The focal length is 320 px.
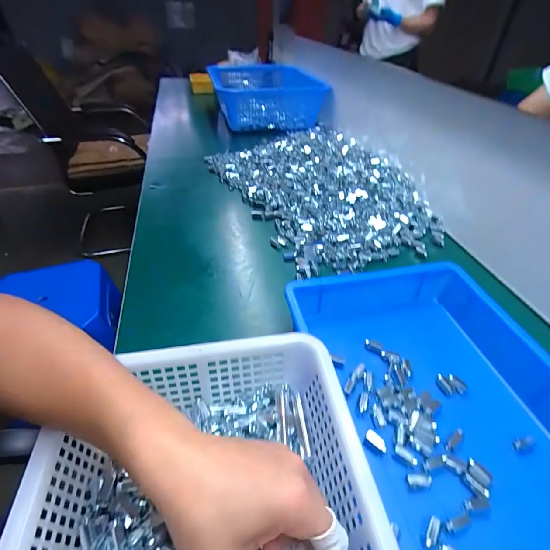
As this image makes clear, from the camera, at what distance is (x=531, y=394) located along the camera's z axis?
1.116 ft

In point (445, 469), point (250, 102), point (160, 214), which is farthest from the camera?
point (250, 102)

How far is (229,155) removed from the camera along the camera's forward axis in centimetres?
83.2

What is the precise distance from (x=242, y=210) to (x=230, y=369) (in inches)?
16.48

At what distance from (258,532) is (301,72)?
1242 mm

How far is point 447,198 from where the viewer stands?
2.137ft

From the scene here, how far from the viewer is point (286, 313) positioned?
1.474 feet

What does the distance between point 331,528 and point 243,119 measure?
3.406 ft

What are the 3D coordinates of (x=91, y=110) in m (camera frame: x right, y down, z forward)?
(-1.028, -0.923, 1.826)

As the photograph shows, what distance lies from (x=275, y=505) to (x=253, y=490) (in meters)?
0.014

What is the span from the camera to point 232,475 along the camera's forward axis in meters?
0.190

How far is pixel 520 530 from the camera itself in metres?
0.269

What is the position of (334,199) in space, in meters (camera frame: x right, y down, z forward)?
(0.122, -0.154, 0.662)

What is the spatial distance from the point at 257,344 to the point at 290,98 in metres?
0.948

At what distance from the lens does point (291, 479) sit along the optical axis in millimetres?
193

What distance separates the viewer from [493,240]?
58.8 cm

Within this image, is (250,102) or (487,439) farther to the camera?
(250,102)

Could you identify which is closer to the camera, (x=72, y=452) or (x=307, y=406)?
(x=72, y=452)

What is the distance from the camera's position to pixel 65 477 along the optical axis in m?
0.242

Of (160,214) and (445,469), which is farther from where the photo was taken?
(160,214)

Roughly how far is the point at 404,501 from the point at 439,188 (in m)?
0.582

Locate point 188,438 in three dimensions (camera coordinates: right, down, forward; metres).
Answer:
(-0.056, 0.106, 0.210)

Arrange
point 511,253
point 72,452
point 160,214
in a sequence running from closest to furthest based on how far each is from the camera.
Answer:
point 72,452, point 511,253, point 160,214
